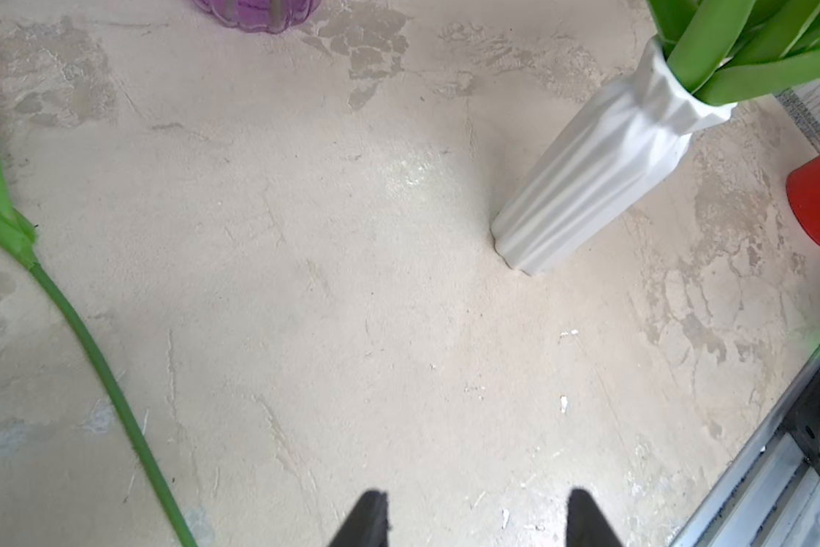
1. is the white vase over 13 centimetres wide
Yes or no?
No.
